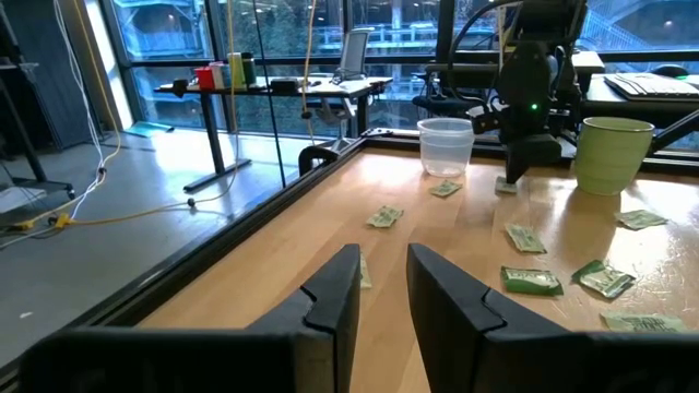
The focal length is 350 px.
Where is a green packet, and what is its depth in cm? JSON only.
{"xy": [530, 282], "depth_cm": 35.4}
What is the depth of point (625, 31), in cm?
251.4
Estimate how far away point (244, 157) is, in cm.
358.5
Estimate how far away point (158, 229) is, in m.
2.371
